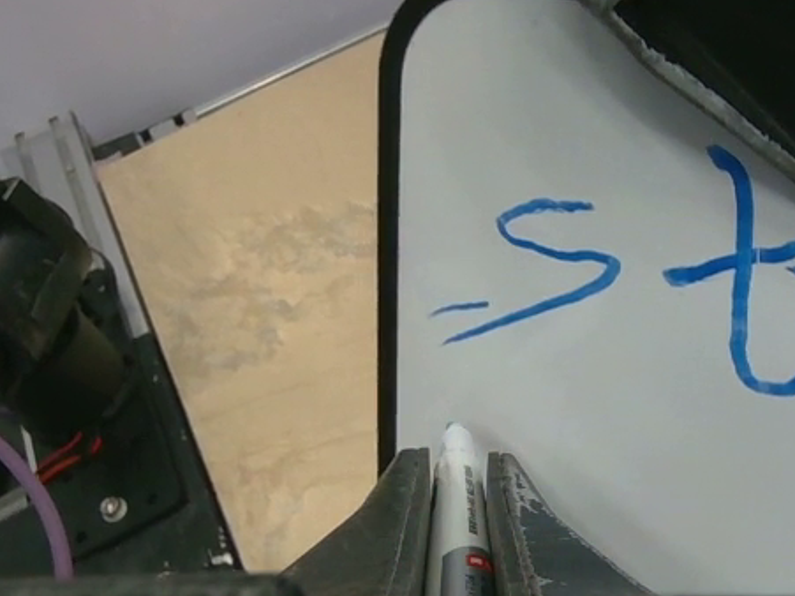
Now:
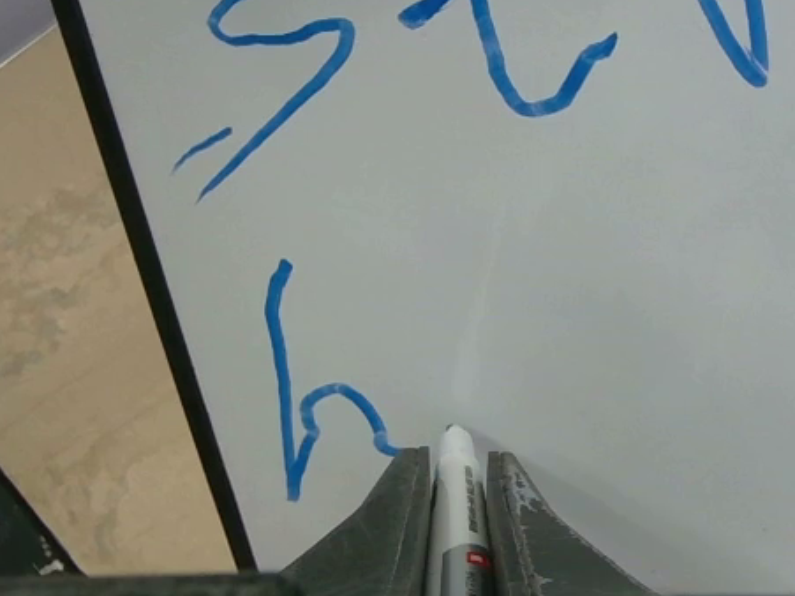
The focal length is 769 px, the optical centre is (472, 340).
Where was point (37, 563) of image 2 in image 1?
[213, 550]
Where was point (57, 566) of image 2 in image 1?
[227, 560]
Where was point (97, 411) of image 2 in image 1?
[291, 426]
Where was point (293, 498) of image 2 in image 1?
out of view
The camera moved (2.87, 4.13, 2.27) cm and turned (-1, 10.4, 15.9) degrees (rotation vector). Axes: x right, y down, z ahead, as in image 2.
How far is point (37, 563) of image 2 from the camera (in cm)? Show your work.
Match in image 1: (213, 550)
Lens distortion: small
With the camera's turn undone = (213, 550) rotated by (1, -10.4, -15.9) degrees = (123, 638)
Parallax in x = 123 - 37 = 86 px
Pixels from centre = 123 - 472 = -349 px
Depth = (focal length * move right - pixels from centre * move ahead) / parallax = (769 * 2.87 - (-349) * 2.27) / 86 = (2207.03 - (-792.23)) / 86 = 2999.26 / 86 = 34.9 cm
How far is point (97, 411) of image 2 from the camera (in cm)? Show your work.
Match in image 1: (291, 426)
Lens distortion: small
With the camera's turn undone = (291, 426) rotated by (1, -10.4, -15.9) degrees = (169, 486)
Parallax in y = 486 - 411 = 75 px
Pixels from centre = 486 - 340 = 146 px
Depth = (focal length * move down - pixels from centre * move ahead) / parallax = (769 * 4.13 - 146 * 2.27) / 75 = (3175.97 - 331.42) / 75 = 2844.55 / 75 = 37.9 cm
